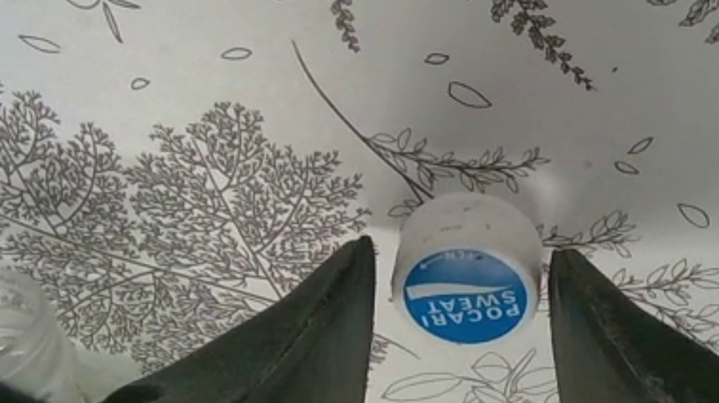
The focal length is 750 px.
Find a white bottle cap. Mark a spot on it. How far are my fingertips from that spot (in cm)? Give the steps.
Where the fingertips would meet: at (461, 260), depth ≈ 14.9 cm
White bottle cap: at (468, 267), depth ≈ 14.3 cm
Ahead = object depth - fingertip depth = 14.3 - 14.9 = -0.6 cm
Right of the fingertips ≈ 0.2 cm
Down from the fingertips ≈ 0.1 cm
Distance = sqrt(ahead^2 + right^2 + down^2) = sqrt((-0.6)^2 + 0.2^2 + 0.1^2) = 0.6 cm
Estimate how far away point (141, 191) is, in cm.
15.8
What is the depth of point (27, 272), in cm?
17.2
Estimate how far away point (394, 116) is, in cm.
14.4
